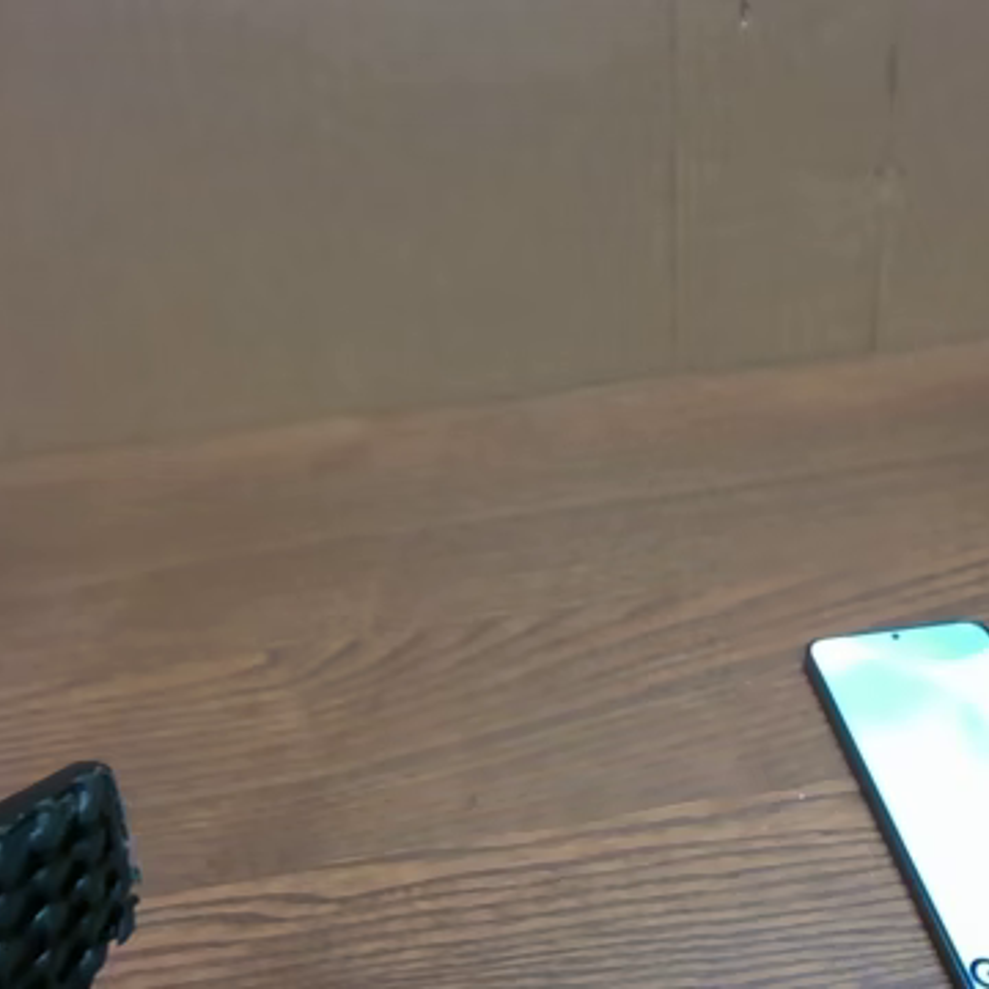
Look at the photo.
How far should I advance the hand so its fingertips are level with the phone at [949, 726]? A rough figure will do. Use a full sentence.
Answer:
The forward distance from the fingertips along the gripper's pointing direction to the phone at [949, 726] is 7 in.
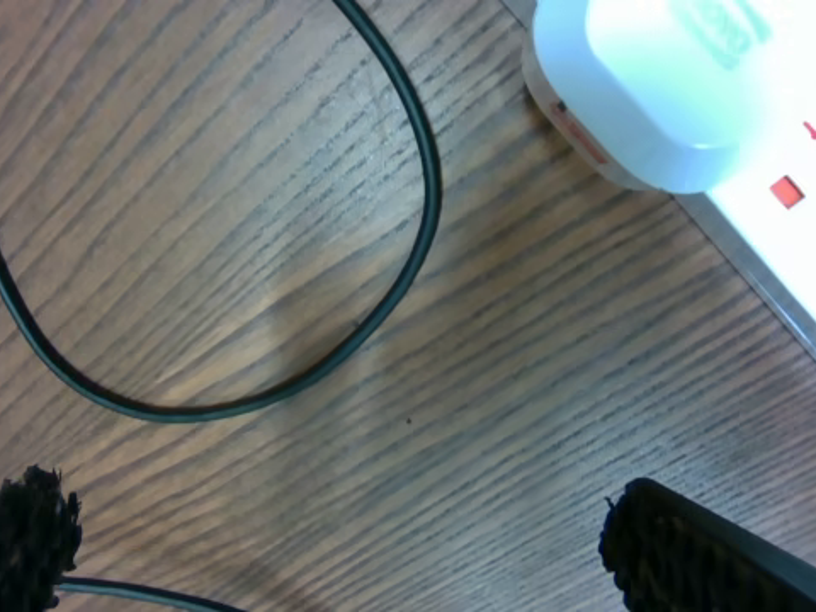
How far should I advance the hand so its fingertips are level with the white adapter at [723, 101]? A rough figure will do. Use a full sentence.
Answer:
The forward distance from the fingertips along the gripper's pointing direction to the white adapter at [723, 101] is 1 in.
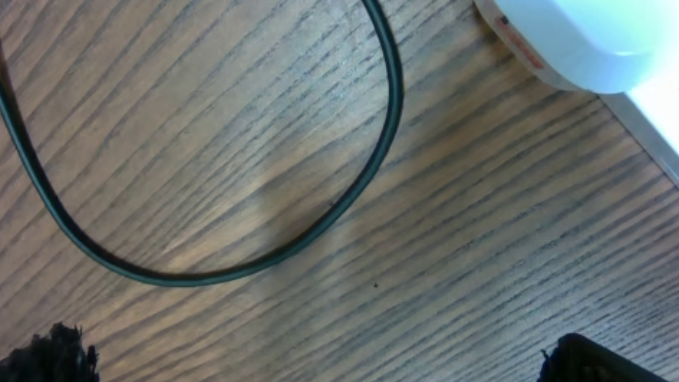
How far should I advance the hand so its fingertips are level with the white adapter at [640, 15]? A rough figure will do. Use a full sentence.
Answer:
The forward distance from the fingertips along the gripper's pointing direction to the white adapter at [640, 15] is 1 in.
